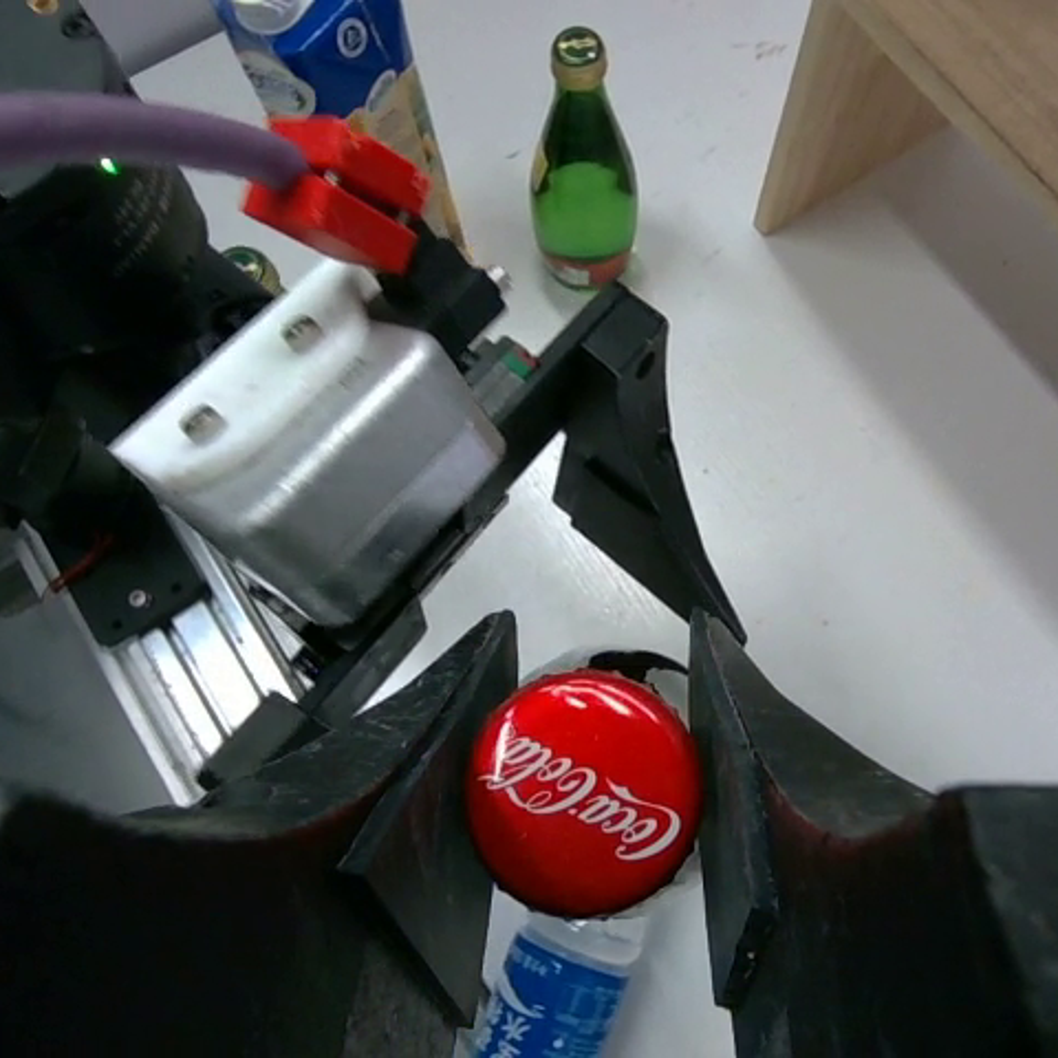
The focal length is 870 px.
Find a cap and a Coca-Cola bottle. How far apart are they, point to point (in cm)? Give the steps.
Cap: pixel (578, 49), depth ≈ 43.1 cm
Coca-Cola bottle: pixel (583, 781), depth ≈ 10.0 cm
Gap across the image ≈ 26.8 cm
Depth gap = 43.1 − 10.0 = 33.1 cm
Straight-line distance = √(gap across the image² + depth gap²) = √(26.8² + 33.1²) = 42.6 cm
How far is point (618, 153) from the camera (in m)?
0.498
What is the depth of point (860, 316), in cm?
60.4
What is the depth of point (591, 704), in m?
0.103
